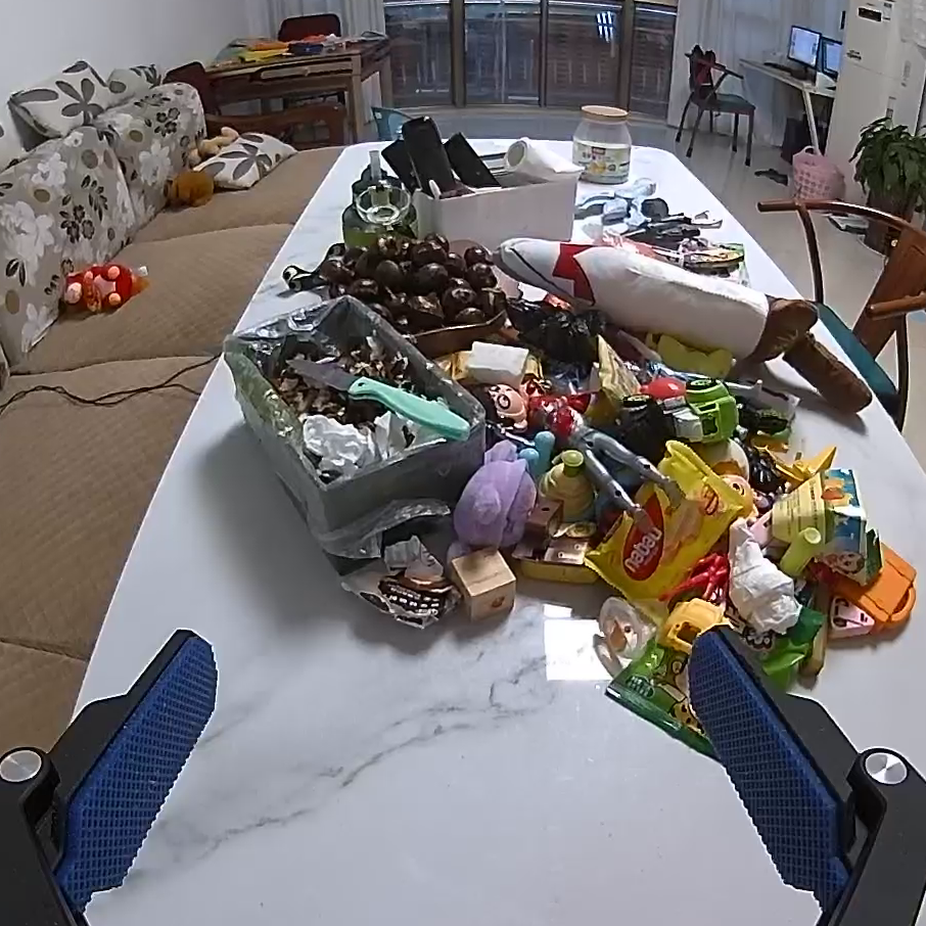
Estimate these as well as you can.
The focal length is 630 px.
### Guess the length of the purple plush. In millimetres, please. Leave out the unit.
73

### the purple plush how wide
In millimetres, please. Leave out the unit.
50

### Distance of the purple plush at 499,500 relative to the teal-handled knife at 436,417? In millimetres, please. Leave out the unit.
74

